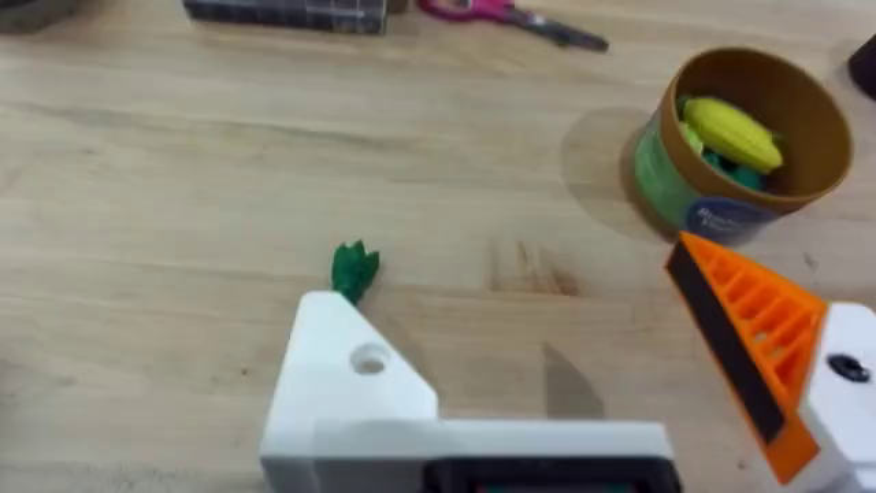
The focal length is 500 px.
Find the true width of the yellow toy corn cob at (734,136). 3.9 cm
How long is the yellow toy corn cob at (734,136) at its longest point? 9.4 cm
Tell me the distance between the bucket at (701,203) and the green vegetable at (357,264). 27.9 cm
